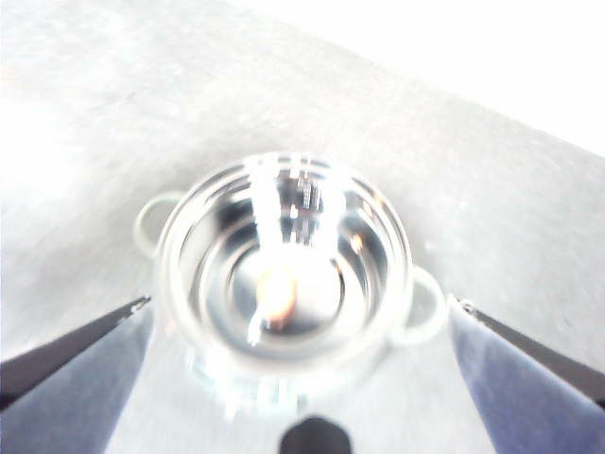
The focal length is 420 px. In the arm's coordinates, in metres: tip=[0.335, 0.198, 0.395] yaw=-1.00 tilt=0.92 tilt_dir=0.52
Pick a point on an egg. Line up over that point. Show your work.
Egg: pixel (276, 292)
Spot straight below the gripper: (284, 433)
Gap right in the image ≈ -0.014 m
Gap up in the image ≈ 0.146 m
Image right, in the arm's axes = (cos(yaw), sin(yaw)) = (cos(-1.00), sin(-1.00)) = (0.540, -0.841)
Image up, in the arm's axes = (-sin(yaw), cos(yaw)) = (0.841, 0.540)
Move = gap right · image right + gap up · image up = -0.014 · (0.540, -0.841) + 0.146 · (0.841, 0.540) = (0.115, 0.091) m
Goal = tip + move = (0.335, 0.198) + (0.115, 0.091) = (0.450, 0.289) m
Length of the move = √(0.115² + 0.091²) = 0.147 m
Lined up to begin with (within 0.02 m)? 0.147 ≥ 0.02, so no
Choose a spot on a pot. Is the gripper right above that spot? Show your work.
Pot: pixel (170, 275)
Spot straight below the gripper: (284, 433)
Gap right in the image ≈ -0.112 m
Gap up in the image ≈ 0.117 m
Image right, in the arm's axes = (cos(yaw), sin(yaw)) = (cos(-1.00), sin(-1.00)) = (0.540, -0.841)
Image up, in the arm's axes = (-sin(yaw), cos(yaw)) = (0.841, 0.540)
Move = gap right · image right + gap up · image up = -0.112 · (0.540, -0.841) + 0.117 · (0.841, 0.540) = (0.038, 0.157) m
Goal = tip + move = (0.335, 0.198) + (0.038, 0.157) = (0.373, 0.355) m
Length of the move = √(0.038² + 0.157²) = 0.162 m
Lined up (within 0.02 m)? 0.162 ≥ 0.02, so no
